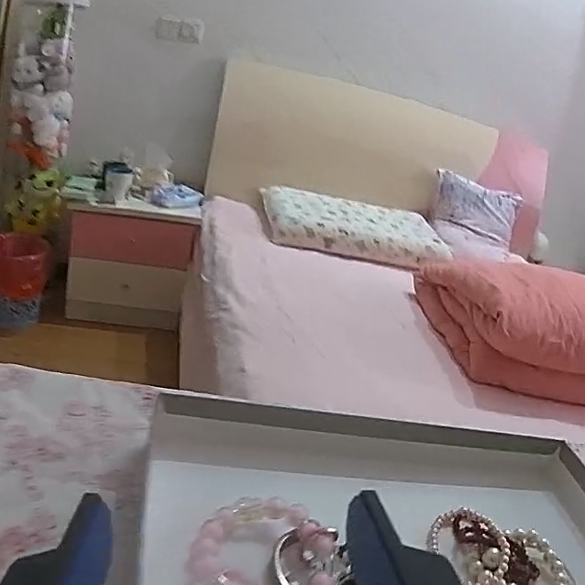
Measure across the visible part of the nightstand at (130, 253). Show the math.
Physical span: about 46.9 cm
Edge pixels: (124, 324), (135, 199)
Span in the image = sqrt((135 - 124)^2 + (324 - 199)^2) = 125 px
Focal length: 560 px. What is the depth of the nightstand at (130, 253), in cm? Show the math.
Distance = focal length * physical span / span in the image = 560 * 46.9 / 125 = 210.1 cm
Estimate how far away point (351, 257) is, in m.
1.87
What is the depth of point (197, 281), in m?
1.76
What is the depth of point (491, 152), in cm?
214.4
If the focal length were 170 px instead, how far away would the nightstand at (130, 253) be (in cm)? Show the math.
Distance = focal length * physical span / span in the image = 170 * 46.9 / 125 = 63.8 cm
